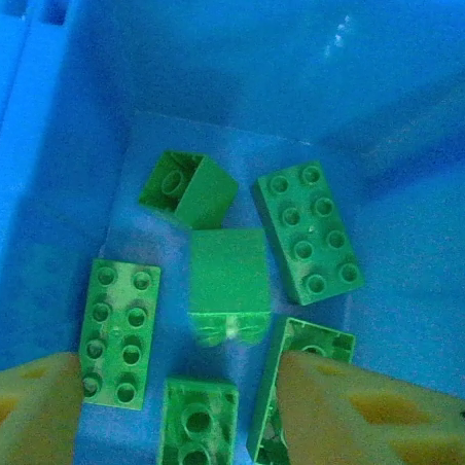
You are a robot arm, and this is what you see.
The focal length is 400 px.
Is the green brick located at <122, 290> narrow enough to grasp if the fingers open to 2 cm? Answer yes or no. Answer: No.
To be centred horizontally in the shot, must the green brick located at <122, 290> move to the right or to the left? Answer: Right.
